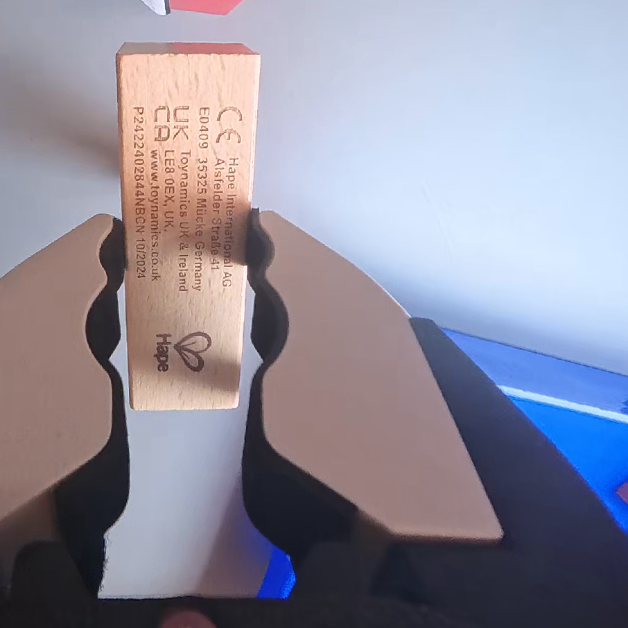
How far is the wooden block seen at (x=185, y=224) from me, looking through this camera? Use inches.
4.8 inches
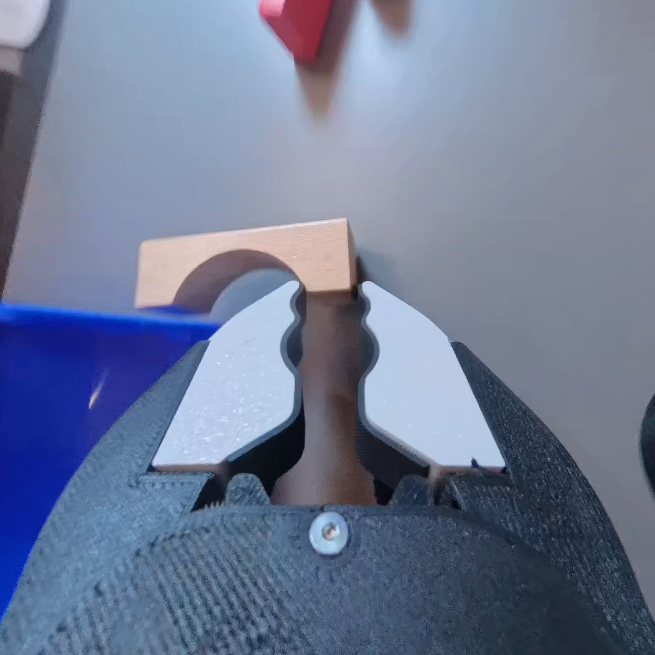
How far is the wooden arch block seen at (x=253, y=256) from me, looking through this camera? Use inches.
5.4 inches
